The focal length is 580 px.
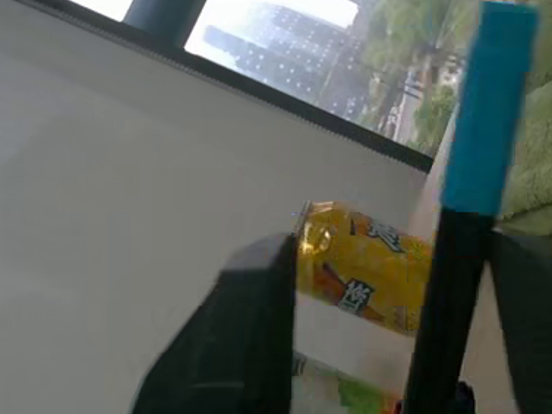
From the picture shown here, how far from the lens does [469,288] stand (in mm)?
102

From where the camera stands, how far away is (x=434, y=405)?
0.110m

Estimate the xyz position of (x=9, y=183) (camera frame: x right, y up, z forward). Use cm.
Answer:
(-28.9, 2.6, 66.1)

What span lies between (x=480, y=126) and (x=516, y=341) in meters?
0.037

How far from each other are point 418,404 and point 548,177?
16.2cm

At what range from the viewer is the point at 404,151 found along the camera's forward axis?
2.373 feet

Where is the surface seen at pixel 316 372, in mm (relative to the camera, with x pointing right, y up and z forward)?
(24, -96, 336)

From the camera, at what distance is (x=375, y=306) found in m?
0.345

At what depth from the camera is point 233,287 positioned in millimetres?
84

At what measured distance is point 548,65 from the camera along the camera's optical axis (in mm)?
269

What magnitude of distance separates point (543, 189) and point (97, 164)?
54.5 cm

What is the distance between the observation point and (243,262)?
0.096 metres

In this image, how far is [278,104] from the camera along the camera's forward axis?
759 mm

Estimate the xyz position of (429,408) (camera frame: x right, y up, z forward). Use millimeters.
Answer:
(30, -39, 110)

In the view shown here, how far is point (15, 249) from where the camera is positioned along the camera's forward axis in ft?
2.136

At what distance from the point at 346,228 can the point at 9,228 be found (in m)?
0.453
